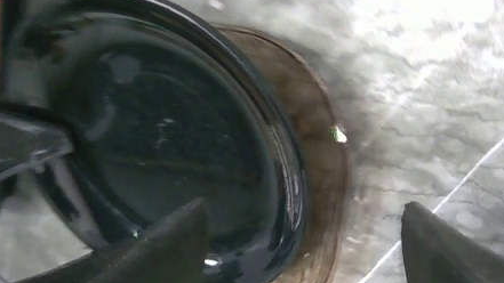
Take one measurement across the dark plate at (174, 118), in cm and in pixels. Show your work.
Actual span ≈ 14.9 cm
Edges: (49, 4), (267, 282)
Span in the image = √((267 - 49)² + (282 - 4)²) = 353 px
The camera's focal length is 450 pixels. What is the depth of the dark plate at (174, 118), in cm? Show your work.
Distance from the camera = focal length × actual span / span in the image = 450 × 14.9 / 353 = 19.0 cm
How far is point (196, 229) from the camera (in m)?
0.134
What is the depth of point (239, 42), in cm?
21.2
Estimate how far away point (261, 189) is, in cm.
19.7
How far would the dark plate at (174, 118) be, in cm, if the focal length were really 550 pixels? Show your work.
Distance from the camera = focal length × actual span / span in the image = 550 × 14.9 / 353 = 23.2 cm
